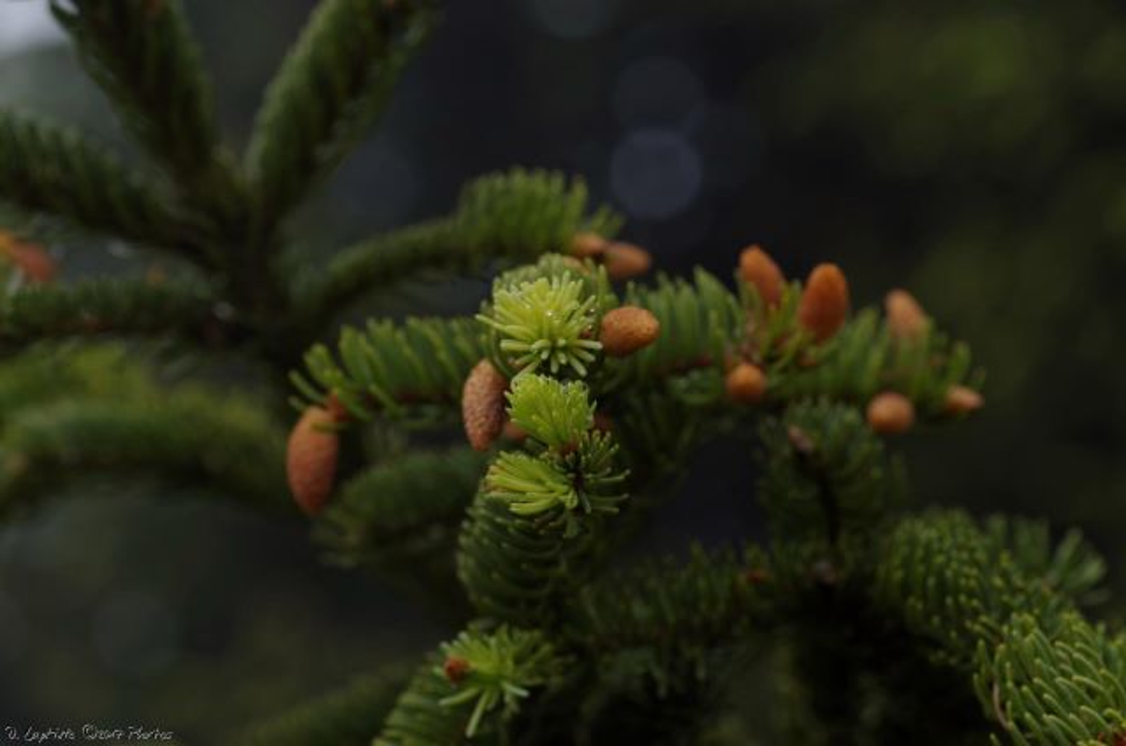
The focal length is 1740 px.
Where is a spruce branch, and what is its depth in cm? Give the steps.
Pixel: (468, 233)
Edge pixels: (303, 292), (588, 197)
Size in pixels = sqrt((588 - 303)^2 + (292 - 197)^2) = 300 px
Actual size: about 7.1 cm
Distance from the camera = focal length * actual size / size in pixels = 1740 * 7.1 / 300 = 41.2 cm
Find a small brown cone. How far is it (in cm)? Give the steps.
Pixel: (312, 460)
Edge pixels: (308, 514), (315, 407)
Size in pixels = sqrt((315 - 308)^2 + (514 - 407)^2) = 107 px
Actual size: about 2.2 cm
Distance from the camera = focal length * actual size / size in pixels = 1740 * 2.2 / 107 = 35.8 cm
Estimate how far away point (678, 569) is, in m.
0.37
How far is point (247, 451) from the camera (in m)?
0.49
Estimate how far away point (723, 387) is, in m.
0.36
